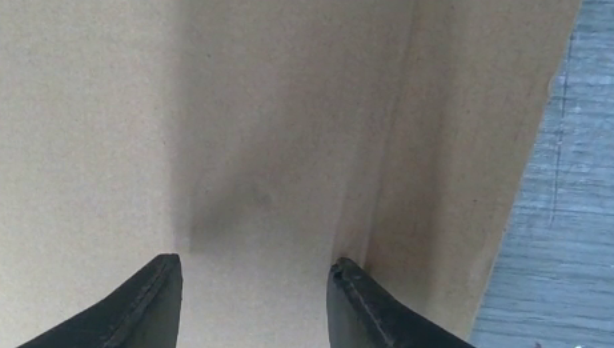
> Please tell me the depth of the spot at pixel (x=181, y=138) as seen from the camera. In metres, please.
0.136 metres
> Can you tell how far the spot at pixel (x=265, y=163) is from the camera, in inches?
5.3 inches
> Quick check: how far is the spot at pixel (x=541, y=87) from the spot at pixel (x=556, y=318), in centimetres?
5.7 centimetres
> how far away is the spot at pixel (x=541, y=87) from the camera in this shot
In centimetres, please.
11.6 centimetres
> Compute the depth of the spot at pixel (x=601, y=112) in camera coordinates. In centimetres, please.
11.5 centimetres
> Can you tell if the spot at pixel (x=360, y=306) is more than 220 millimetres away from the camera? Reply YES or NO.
NO
